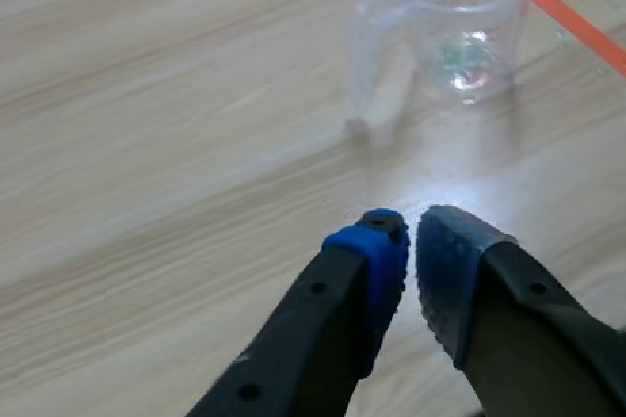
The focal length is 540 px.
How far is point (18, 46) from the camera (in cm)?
48.0
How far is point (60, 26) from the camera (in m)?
0.493
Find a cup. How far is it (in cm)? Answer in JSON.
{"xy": [461, 11], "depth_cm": 31.5}
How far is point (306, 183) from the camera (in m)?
0.359
